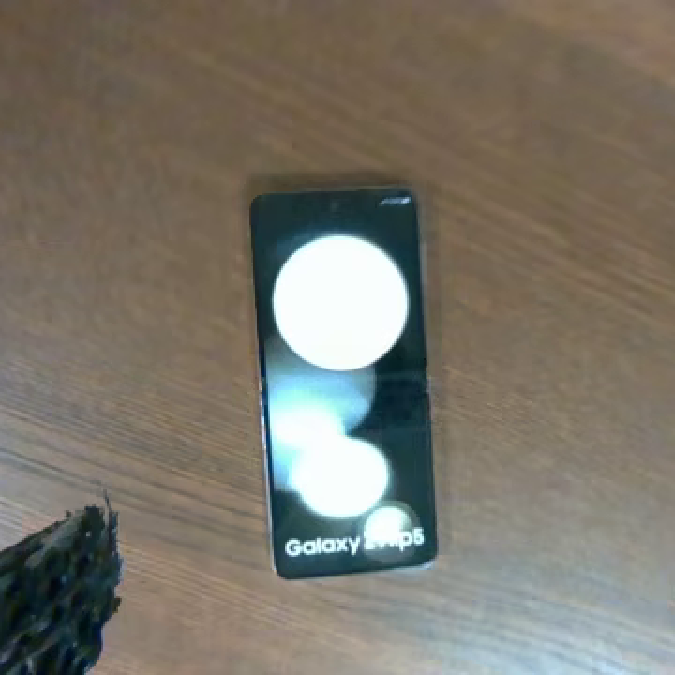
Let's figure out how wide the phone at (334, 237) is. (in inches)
2.9 in

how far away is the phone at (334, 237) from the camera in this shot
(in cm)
26.5 cm

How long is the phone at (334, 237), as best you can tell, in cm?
16.8 cm

